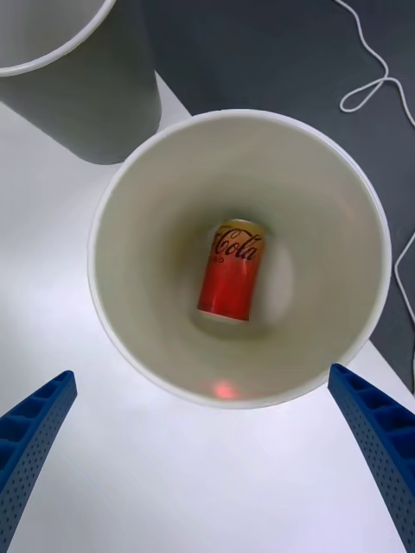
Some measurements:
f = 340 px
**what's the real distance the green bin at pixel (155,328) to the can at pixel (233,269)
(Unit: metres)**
0.127 metres

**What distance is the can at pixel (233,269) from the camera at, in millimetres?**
395 millimetres

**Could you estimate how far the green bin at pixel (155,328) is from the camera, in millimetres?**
313 millimetres

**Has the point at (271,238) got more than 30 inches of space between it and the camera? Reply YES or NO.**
NO

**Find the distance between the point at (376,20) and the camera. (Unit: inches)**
58.5 inches

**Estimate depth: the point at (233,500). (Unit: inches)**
17.5 inches

